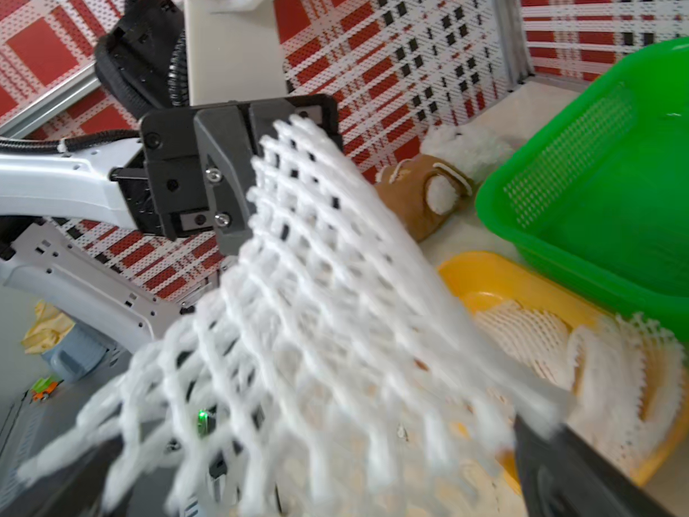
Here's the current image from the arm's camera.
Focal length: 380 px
Prompt: In the approach direction, what's the distance between the fingertips and the yellow tray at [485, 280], in cm?
Response: 32.2

Prompt: Lateral shift needed to align the end effector with the yellow tray, in cm? Count right as positive.
Response: 20.2

